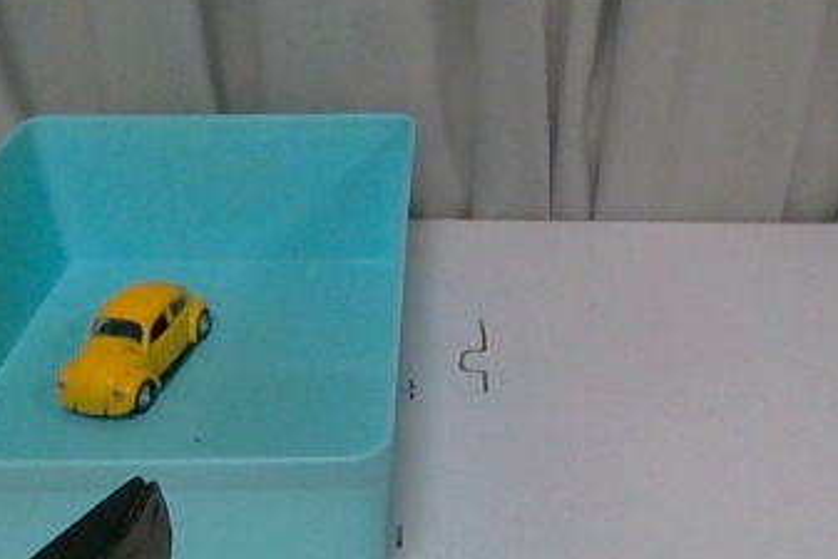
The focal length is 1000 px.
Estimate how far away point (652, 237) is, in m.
0.704
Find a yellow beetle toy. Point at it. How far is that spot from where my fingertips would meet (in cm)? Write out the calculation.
Where the fingertips would meet: pixel (551, 486), depth ≈ 10.2 cm
Yellow beetle toy: pixel (135, 351), depth ≈ 49.9 cm
Ahead = object depth − fingertip depth = 49.9 − 10.2 = 39.7 cm
Right of the fingertips ≈ -17.4 cm
Down from the fingertips ≈ 1.6 cm
Straight-line distance = √(ahead² + right² + down²) = √(39.7² + (-17.4)² + 1.6²) = 43.4 cm
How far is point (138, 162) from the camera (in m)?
0.602
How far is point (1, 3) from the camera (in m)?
0.580
